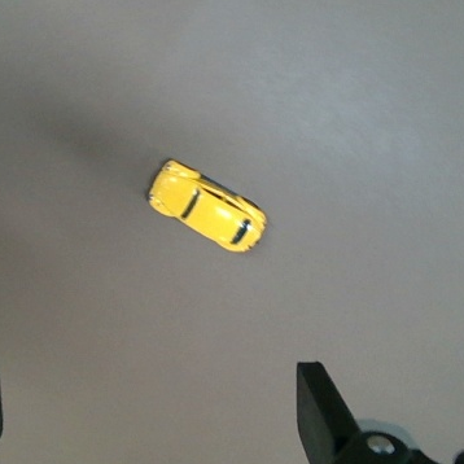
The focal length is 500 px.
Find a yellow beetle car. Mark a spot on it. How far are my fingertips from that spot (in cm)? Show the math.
Where the fingertips would meet: pixel (150, 370), depth ≈ 16.4 cm
Yellow beetle car: pixel (184, 195), depth ≈ 41.7 cm
Ahead = object depth - fingertip depth = 41.7 - 16.4 = 25.3 cm
Right of the fingertips ≈ 1.2 cm
Down from the fingertips ≈ -5.3 cm
Total distance = sqrt(ahead^2 + right^2 + down^2) = sqrt(25.3^2 + 1.2^2 + (-5.3)^2) = 25.9 cm
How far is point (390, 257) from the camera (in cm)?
45.4
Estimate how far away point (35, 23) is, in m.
0.433
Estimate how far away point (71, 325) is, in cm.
48.7
